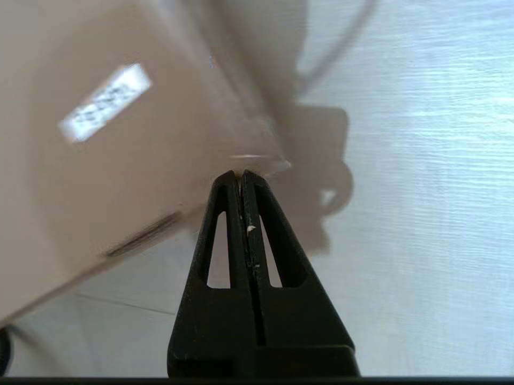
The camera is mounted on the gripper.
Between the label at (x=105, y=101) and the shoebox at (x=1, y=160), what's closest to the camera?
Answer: Comparing the label at (x=105, y=101) with the shoebox at (x=1, y=160), the nearer to the camera is the label.
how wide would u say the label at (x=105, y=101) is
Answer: To grasp the label at (x=105, y=101), the gripper must open about 2.1 cm.
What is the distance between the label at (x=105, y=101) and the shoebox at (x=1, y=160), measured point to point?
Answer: The distance separating the label at (x=105, y=101) and the shoebox at (x=1, y=160) is roughly 11.5 cm.
